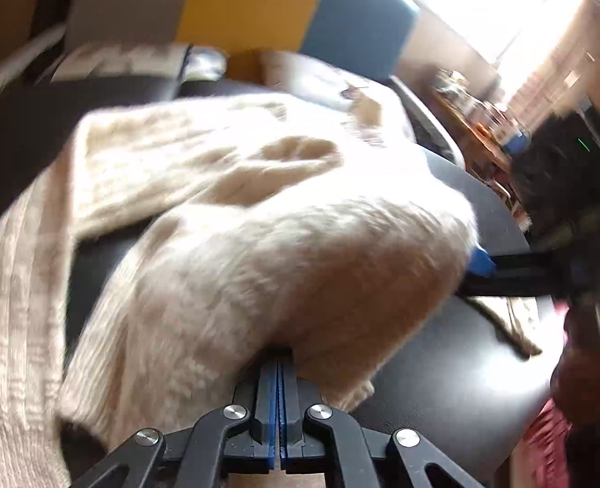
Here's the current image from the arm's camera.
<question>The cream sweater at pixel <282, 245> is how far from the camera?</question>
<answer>Approximately 11.0cm.</answer>
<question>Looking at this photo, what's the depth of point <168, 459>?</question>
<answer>Approximately 5.2cm.</answer>
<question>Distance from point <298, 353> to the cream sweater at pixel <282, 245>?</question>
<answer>Approximately 4.7cm.</answer>
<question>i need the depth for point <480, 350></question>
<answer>Approximately 28.1cm.</answer>
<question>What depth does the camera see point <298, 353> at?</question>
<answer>Approximately 11.6cm.</answer>
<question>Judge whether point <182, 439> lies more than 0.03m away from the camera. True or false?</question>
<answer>True.</answer>
